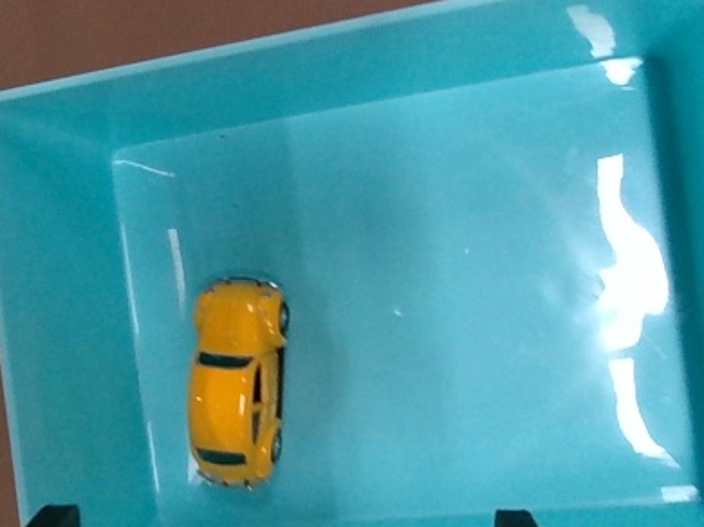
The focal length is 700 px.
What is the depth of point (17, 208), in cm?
32.2
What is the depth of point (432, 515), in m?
0.36
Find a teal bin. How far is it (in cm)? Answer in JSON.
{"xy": [40, 360], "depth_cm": 32.5}
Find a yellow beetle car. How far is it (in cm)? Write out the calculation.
Pixel: (237, 406)
Endpoints: (232, 486), (242, 281)
Apparent span = √((242 − 232)² + (486 − 281)²) = 205 px
Physical span ≈ 10.8 cm
Distance = focal length × physical span ÷ apparent span = 700 × 10.8 ÷ 205 = 36.9 cm
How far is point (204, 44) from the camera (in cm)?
38.5
